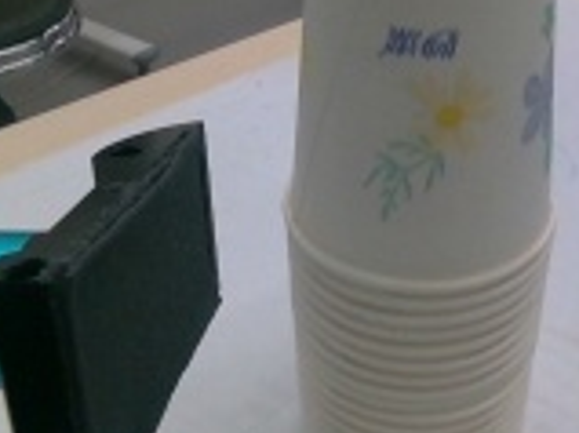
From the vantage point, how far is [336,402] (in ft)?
0.737

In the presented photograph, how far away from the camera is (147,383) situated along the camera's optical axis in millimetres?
87

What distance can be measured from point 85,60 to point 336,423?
1807mm

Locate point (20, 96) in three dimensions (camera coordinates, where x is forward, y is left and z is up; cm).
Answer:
(179.5, 56.4, 26.0)

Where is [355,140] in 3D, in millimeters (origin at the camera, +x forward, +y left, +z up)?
(172, -15, 17)

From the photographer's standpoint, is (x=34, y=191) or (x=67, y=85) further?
(x=67, y=85)

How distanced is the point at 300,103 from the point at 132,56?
5.511ft

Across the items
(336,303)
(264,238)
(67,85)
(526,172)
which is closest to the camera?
(526,172)

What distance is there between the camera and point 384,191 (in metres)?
0.174

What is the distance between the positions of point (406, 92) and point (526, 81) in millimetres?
27

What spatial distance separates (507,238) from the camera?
0.182 metres

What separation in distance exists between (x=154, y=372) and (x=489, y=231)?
0.108m

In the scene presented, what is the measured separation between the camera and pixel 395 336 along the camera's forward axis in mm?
196

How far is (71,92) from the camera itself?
5.886 feet

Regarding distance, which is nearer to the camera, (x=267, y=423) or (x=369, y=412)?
(x=369, y=412)

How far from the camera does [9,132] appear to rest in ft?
1.570

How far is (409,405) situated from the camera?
0.690 feet

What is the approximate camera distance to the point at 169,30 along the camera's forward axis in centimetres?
206.5

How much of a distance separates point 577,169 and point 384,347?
0.756 ft

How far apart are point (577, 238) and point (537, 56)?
8.01 inches

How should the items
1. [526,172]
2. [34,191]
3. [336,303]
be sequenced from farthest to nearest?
[34,191] → [336,303] → [526,172]

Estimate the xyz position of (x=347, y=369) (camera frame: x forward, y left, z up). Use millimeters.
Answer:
(212, -16, -40)
